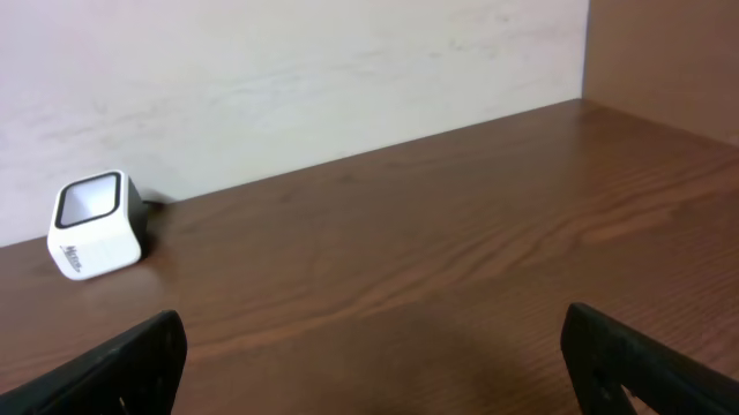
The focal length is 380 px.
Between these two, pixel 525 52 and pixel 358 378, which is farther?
pixel 525 52

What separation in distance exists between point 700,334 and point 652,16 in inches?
18.86

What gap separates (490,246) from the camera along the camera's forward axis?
14.97 inches

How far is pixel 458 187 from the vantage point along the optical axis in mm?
491

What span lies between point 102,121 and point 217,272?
29.2 cm

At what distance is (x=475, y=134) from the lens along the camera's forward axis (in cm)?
63.3

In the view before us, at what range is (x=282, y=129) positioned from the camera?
0.58 m

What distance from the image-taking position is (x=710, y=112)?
48.5 cm

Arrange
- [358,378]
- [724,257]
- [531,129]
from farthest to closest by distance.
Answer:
[531,129] → [724,257] → [358,378]

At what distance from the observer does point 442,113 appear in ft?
2.10

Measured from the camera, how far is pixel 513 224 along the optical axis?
0.41m

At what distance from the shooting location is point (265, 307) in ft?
1.18

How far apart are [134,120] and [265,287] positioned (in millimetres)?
332

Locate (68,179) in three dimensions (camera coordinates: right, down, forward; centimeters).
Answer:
(-43.0, -3.9, 53.6)

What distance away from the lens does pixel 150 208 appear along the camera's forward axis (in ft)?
1.93

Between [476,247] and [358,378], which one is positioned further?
[476,247]

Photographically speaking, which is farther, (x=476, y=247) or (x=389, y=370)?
(x=476, y=247)

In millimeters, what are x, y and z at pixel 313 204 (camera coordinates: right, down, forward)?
(-72, -2, 515)

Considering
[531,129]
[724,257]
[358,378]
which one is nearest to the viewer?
[358,378]

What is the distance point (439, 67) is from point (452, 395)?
49.8 cm

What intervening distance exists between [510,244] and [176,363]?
0.34 meters

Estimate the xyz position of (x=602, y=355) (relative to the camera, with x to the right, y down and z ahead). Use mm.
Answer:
(51, 32, 80)

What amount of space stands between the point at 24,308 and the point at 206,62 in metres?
0.37
